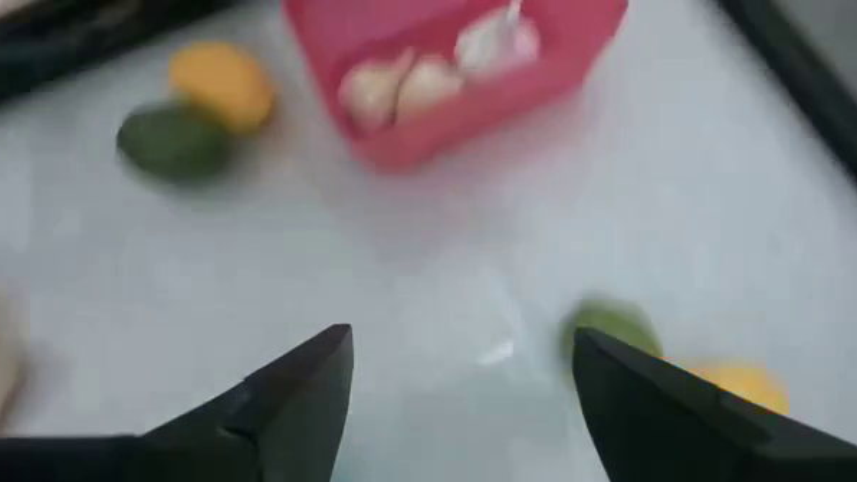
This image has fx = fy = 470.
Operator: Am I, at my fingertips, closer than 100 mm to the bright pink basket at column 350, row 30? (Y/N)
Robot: N
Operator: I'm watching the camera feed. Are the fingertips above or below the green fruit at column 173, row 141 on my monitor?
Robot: The fingertips appear below the green fruit at column 173, row 141 in the image.
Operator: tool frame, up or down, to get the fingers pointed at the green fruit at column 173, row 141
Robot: In the end effector's frame, pointing straight at the green fruit at column 173, row 141 requires the gripper to move up.
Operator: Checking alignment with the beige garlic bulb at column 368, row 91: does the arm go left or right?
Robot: My answer: left.
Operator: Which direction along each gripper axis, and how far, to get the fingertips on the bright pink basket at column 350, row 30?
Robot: Measured from the fingertips in the gripper's frame, the bright pink basket at column 350, row 30 lies 6.3 cm left, 9.3 cm up and 26.6 cm forward.
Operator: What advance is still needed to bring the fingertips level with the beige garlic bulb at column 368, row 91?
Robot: 18.8 cm or so.
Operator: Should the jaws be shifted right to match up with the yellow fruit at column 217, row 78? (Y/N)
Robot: N
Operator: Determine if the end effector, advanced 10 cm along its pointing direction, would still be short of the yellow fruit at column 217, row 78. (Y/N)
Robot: Y
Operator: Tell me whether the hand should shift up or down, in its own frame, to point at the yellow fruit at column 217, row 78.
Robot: To aim directly at the yellow fruit at column 217, row 78, the end effector must shift, in its own frame, up.
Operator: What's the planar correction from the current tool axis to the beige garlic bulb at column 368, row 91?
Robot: To line the gripper up with the beige garlic bulb at column 368, row 91 in its own frame, it should move 4.3 cm left and 5.4 cm up.
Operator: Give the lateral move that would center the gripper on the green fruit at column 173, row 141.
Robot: Roughly 17.3 cm left for the green fruit at column 173, row 141.
